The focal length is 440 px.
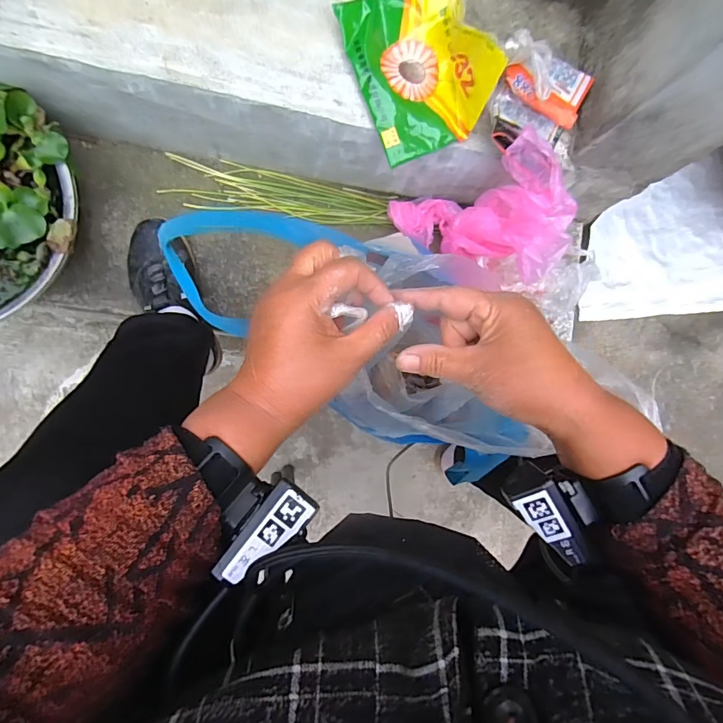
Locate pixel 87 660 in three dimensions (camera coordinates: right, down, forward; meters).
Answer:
(-0.134, 0.146, 0.223)

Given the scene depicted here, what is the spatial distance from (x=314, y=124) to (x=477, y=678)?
0.631 m

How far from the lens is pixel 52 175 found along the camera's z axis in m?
0.588

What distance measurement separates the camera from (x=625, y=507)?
26.1cm

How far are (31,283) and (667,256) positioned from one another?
1.195 metres

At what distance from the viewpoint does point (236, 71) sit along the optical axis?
560mm

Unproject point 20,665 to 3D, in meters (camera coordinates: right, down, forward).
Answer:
(-0.155, 0.138, 0.208)

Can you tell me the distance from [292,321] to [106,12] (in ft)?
1.788

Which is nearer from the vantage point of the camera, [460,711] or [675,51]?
[460,711]

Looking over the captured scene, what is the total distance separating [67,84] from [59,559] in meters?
0.603

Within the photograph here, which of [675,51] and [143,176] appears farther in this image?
[143,176]

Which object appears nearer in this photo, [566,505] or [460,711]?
[460,711]

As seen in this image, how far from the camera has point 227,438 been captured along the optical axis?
0.273 meters

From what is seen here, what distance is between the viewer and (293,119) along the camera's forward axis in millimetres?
593

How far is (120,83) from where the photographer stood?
21.84 inches

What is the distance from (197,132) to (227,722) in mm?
690

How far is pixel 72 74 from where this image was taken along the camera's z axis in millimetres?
549

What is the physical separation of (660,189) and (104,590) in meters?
1.172

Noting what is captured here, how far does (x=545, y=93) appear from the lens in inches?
22.91

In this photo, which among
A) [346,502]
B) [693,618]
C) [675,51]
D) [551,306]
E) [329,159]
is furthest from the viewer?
[346,502]

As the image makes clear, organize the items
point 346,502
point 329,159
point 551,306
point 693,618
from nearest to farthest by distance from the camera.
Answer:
1. point 693,618
2. point 329,159
3. point 551,306
4. point 346,502

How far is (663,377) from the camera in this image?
3.302 ft

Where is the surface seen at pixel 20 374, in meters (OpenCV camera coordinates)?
(-0.634, 0.023, 0.839)
